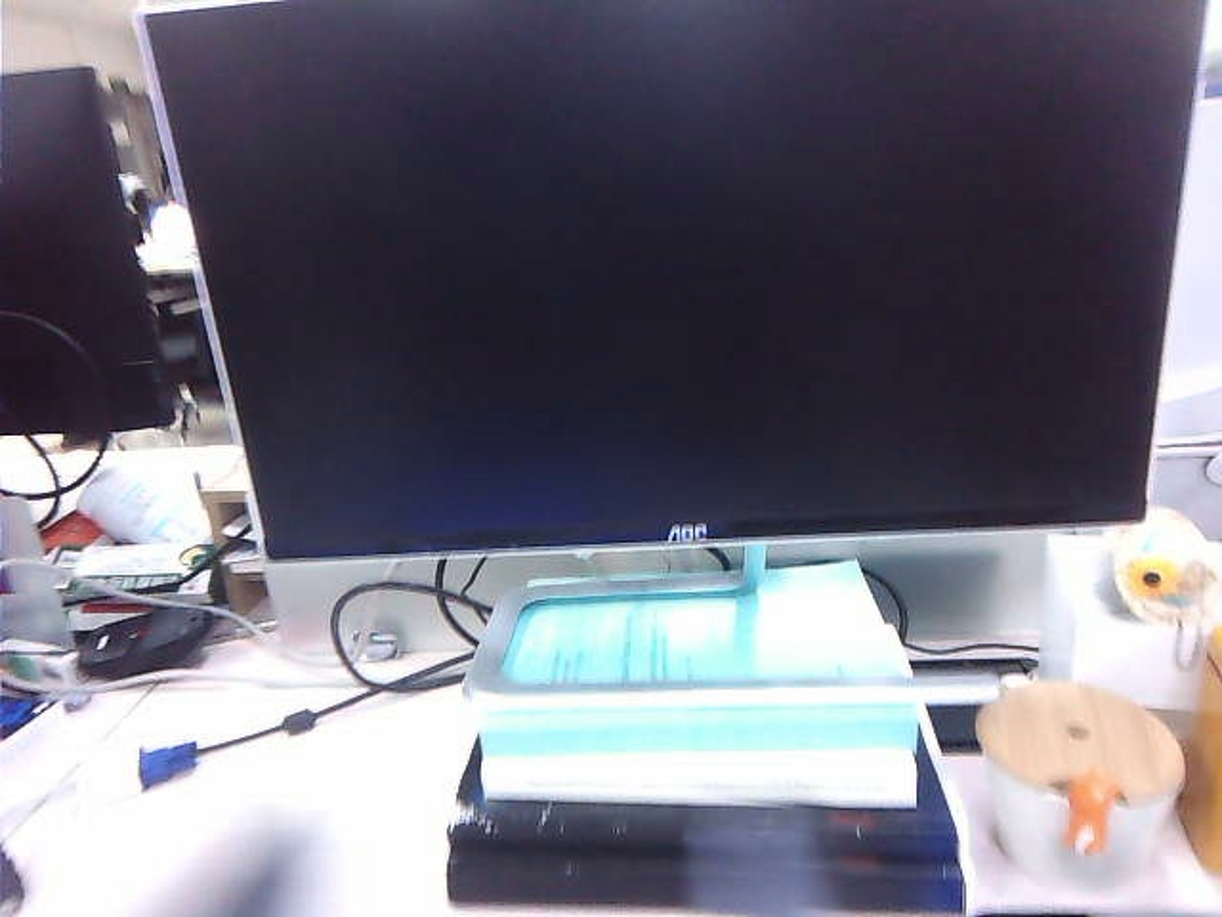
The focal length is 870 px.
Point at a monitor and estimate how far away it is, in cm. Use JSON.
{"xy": [669, 270], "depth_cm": 47.1}
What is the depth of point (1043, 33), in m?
0.42
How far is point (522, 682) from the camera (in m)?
0.54
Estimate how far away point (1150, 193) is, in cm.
44.2
